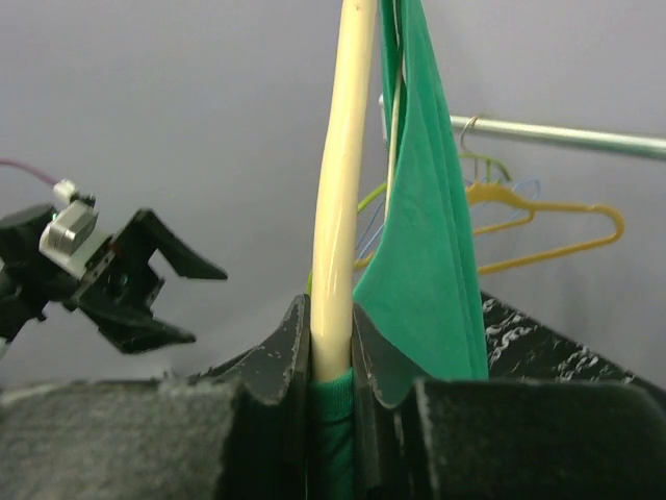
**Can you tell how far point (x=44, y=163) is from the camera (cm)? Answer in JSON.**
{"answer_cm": 70.3}

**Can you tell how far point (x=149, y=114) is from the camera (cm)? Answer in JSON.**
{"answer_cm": 75.8}

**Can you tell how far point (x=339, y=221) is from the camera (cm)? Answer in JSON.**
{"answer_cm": 11.0}

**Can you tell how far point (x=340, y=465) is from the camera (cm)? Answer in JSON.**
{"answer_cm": 9.3}

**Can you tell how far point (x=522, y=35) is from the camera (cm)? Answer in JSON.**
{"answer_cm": 69.2}

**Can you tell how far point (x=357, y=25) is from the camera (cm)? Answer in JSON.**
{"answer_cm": 13.0}

